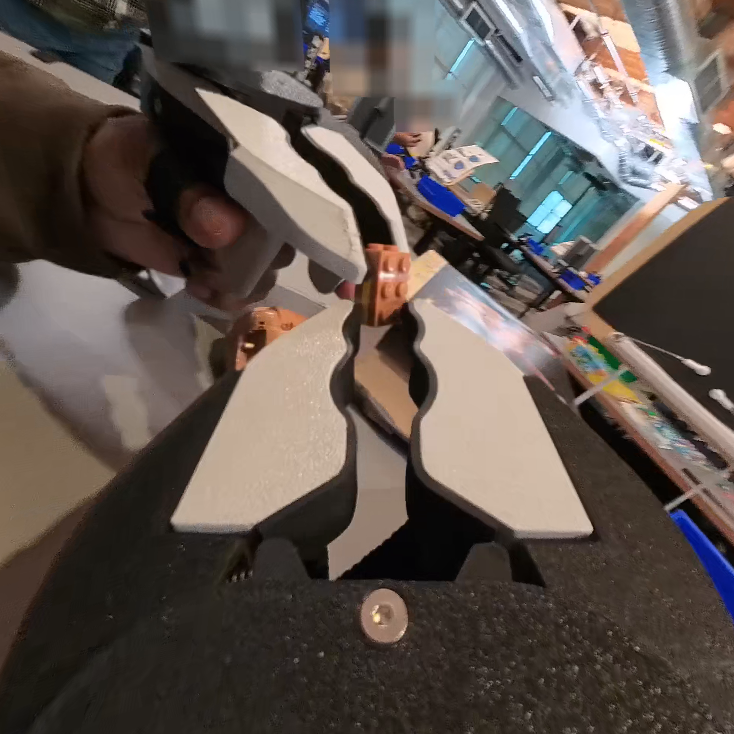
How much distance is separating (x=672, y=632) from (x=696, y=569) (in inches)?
0.46

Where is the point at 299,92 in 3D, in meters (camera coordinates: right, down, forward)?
(-0.032, -0.133, 0.185)

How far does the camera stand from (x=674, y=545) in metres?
0.063

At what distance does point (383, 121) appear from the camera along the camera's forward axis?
1.866m

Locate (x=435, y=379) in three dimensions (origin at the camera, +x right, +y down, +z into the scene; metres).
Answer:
(0.016, 0.002, 0.094)

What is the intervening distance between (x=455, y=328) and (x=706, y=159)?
20.687 ft

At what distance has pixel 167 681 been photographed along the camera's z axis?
0.159 feet

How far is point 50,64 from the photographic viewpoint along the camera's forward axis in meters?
0.500

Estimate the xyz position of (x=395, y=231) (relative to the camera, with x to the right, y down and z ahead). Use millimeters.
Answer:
(10, -49, 140)

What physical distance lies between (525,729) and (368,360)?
38.7cm

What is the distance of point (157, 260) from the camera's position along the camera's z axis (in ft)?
0.690

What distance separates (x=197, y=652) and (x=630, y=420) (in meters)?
1.759

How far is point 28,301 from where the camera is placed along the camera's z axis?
0.818 ft

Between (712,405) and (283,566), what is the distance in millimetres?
533

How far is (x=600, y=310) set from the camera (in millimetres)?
515

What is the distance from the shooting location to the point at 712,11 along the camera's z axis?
3.553 meters

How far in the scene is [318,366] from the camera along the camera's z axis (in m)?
0.098
